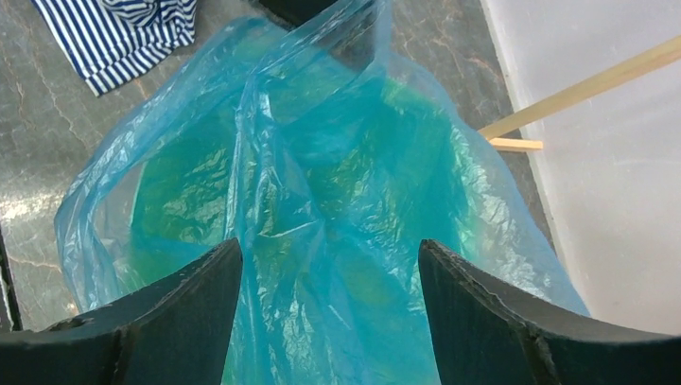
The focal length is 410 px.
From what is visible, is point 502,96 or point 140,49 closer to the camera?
point 140,49

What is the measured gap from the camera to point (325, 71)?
0.667ft

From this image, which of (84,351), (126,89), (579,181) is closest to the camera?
(84,351)

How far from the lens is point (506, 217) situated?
0.23 metres

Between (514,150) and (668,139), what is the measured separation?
0.19m

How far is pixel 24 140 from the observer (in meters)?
0.42

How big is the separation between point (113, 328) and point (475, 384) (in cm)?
7.5

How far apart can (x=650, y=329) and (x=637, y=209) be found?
176 mm

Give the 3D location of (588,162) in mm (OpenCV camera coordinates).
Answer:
(369, -45, 610)

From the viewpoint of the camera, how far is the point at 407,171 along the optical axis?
10.33 inches

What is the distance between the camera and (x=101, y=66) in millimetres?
439

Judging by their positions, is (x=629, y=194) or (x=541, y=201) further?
(x=541, y=201)

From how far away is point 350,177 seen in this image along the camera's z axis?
0.28 meters

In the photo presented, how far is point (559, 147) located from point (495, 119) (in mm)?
109

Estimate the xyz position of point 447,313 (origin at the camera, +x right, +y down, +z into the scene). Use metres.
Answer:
(0.029, 0.033, 0.112)

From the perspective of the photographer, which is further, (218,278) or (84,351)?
(218,278)

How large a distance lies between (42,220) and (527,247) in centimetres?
44.8

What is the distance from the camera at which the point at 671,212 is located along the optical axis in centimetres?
52.7

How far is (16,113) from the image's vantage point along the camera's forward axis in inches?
16.45

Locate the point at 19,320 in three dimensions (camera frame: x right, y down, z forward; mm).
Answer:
(-315, 125, 389)

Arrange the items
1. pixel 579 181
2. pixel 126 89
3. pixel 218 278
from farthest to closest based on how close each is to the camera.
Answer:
pixel 579 181, pixel 126 89, pixel 218 278

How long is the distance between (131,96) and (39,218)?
16.2cm

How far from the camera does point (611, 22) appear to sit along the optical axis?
54.5cm
